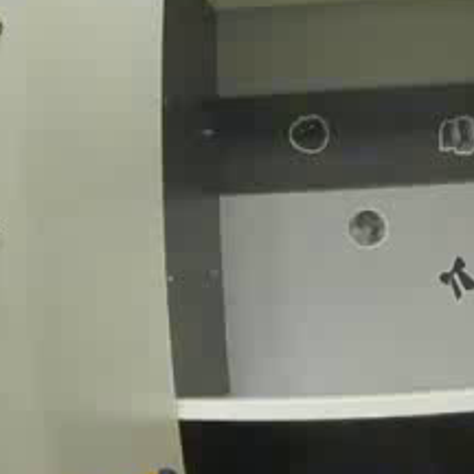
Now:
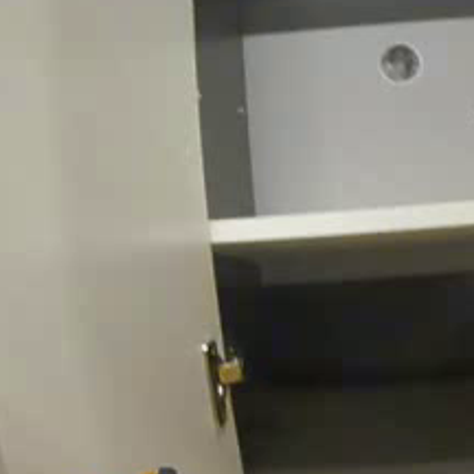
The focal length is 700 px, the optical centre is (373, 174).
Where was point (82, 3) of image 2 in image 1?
[58, 247]
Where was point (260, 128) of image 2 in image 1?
[232, 290]
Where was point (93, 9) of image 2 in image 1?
[68, 249]
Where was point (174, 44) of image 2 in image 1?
[146, 245]
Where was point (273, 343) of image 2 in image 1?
out of view
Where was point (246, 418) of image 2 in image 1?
out of view
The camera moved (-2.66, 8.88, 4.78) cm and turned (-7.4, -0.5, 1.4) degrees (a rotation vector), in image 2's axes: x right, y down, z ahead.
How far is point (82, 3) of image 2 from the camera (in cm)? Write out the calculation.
Match in image 1: (58, 247)
Lens distortion: too large to triangulate
Estimated depth ~ 28.3 cm
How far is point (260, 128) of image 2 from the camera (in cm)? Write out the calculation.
Match in image 1: (232, 290)
Lens distortion: too large to triangulate
Estimated depth ~ 67.7 cm
